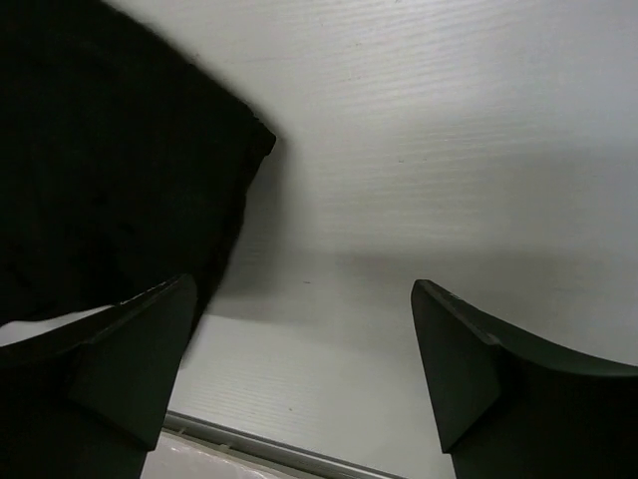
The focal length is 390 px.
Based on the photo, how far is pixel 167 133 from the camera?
0.240 m

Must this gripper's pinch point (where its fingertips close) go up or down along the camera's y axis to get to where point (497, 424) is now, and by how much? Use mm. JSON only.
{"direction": "down", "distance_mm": 19}

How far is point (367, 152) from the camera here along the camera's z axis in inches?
7.95

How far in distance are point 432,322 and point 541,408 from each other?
57mm

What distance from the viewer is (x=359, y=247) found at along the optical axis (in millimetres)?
225

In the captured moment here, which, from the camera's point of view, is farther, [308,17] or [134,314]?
[308,17]

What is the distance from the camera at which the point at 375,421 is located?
0.274m

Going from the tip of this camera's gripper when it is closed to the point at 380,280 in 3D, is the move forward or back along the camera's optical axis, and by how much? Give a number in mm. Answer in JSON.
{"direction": "forward", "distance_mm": 78}

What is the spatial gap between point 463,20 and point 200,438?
39.4 cm

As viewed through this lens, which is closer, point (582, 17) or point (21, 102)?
point (582, 17)

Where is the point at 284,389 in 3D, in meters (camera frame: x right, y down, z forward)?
(-0.027, 0.110, 0.298)

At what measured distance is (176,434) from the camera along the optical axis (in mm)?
387

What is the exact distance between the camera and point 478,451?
87 millimetres

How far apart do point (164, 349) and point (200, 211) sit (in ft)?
0.483

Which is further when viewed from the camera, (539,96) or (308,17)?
(308,17)

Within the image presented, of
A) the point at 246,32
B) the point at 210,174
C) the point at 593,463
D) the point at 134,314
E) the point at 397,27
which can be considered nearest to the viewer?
the point at 593,463

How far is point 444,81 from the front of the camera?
176 mm

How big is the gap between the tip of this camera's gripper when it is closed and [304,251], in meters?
0.092

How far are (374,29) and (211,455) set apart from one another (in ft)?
1.242

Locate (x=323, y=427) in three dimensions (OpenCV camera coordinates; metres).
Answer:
(0.003, 0.140, 0.298)

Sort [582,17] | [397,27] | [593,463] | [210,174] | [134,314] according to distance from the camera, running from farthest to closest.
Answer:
1. [210,174]
2. [397,27]
3. [582,17]
4. [134,314]
5. [593,463]

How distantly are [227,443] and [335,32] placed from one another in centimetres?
34.8

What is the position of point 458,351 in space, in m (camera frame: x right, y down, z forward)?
(0.035, 0.027, 0.099)

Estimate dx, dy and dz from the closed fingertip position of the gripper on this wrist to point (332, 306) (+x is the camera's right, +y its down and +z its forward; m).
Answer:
(0.015, 0.022, 0.099)

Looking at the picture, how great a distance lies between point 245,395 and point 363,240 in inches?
7.16

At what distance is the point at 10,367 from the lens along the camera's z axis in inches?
2.37

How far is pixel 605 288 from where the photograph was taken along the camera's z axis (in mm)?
181
